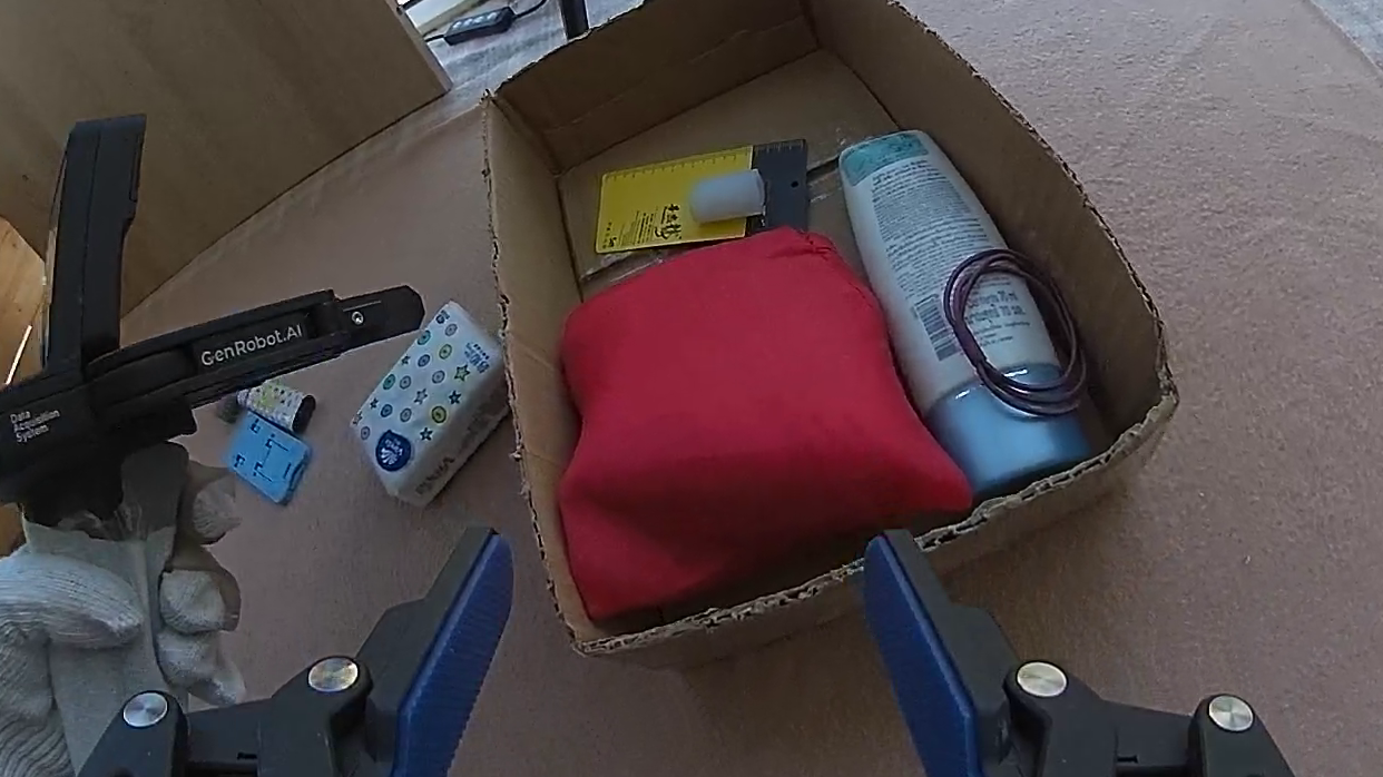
Input: Someone ordered these by distance from the lens, farthest first: the red fabric pouch, then the yellow card at [640, 200]. Is that correct or wrong?
a: correct b: wrong
Output: b: wrong
Input: With pixel rows counted downward from the top edge, which has the larger row number, the red fabric pouch or the yellow card at [640, 200]?
a: the yellow card b: the red fabric pouch
Output: b: the red fabric pouch
